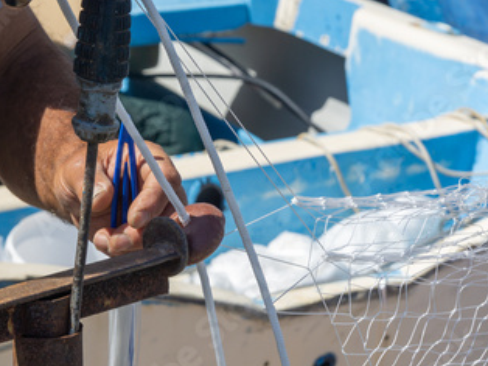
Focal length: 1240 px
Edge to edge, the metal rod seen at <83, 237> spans 0.3 inches.
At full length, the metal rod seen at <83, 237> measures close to 4.7 inches.
